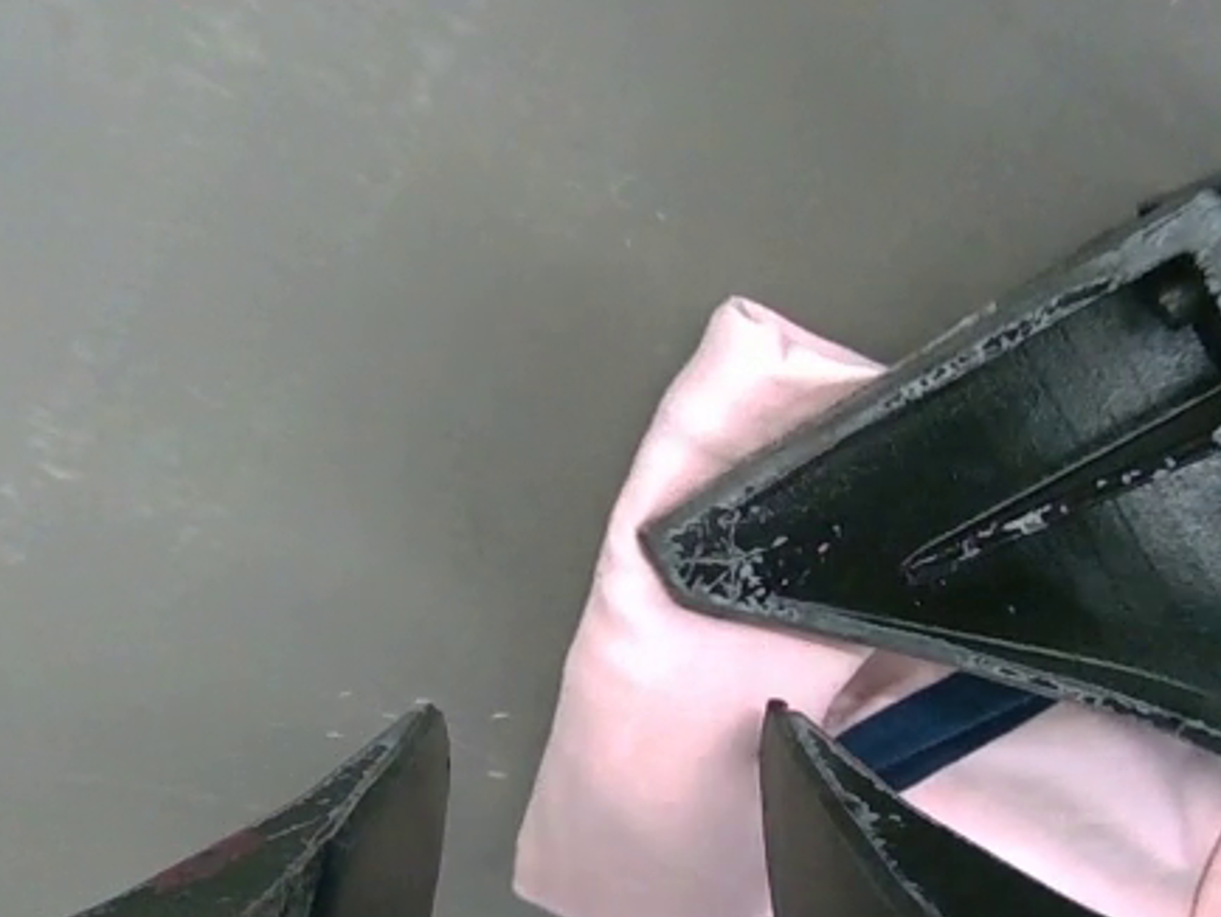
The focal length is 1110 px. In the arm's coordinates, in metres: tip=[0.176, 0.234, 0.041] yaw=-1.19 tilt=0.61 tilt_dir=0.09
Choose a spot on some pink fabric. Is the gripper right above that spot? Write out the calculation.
Pink fabric: pixel (1152, 831)
Where the gripper would land: (581, 689)
Gap right in the image ≈ 0.102 m
Gap up in the image ≈ -0.033 m
Image right, in the arm's axes = (cos(yaw), sin(yaw)) = (cos(-1.19), sin(-1.19)) = (0.372, -0.928)
Image up, in the arm's axes = (-sin(yaw), cos(yaw)) = (0.928, 0.372)
Move = gap right × image right + gap up × image up = 0.102 × (0.372, -0.928) + (-0.033) × (0.928, 0.372) = (0.007, -0.107) m
Goal = tip + move = (0.176, 0.234) + (0.007, -0.107) = (0.183, 0.127) m
Length of the move = √(0.007² + (-0.107)²) = 0.107 m
Lined up (within 0.02 m)? 0.107 ≥ 0.02, so no
